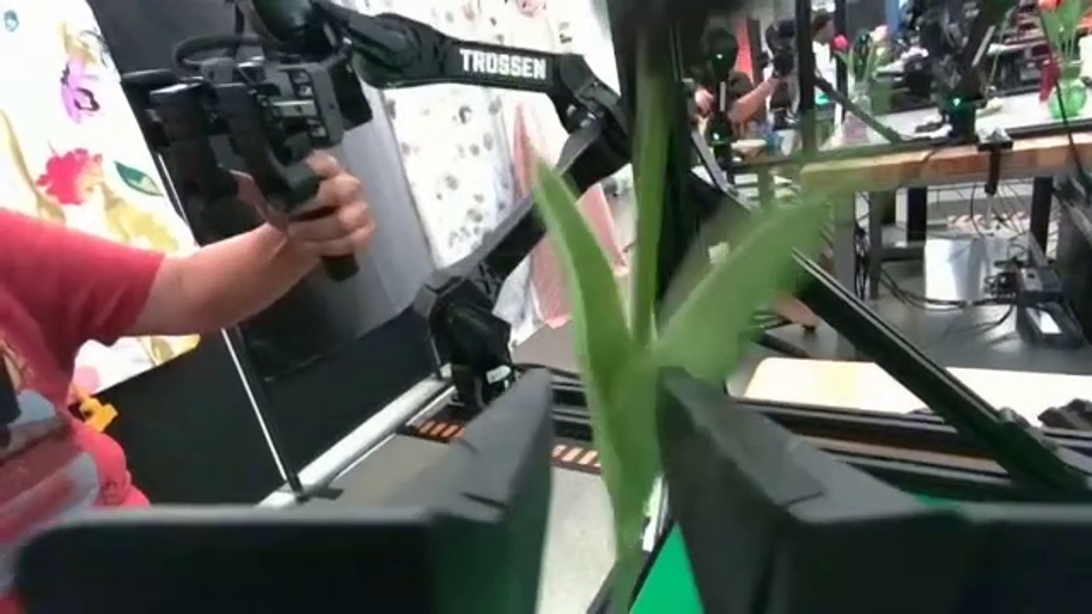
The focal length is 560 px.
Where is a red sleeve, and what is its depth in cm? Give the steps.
Location: (81, 278)
Edges: (51, 343), (82, 233)
Span in the image = √((82 − 51)² + (343 − 233)²) = 114 px
Physical span ≈ 11.1 cm
Distance = focal length × physical span ÷ span in the image = 560 × 11.1 ÷ 114 = 54.5 cm
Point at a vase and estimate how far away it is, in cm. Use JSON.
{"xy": [1067, 101], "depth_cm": 150.8}
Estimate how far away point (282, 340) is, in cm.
198.1
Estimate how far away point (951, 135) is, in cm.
145.5
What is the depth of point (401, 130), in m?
2.391
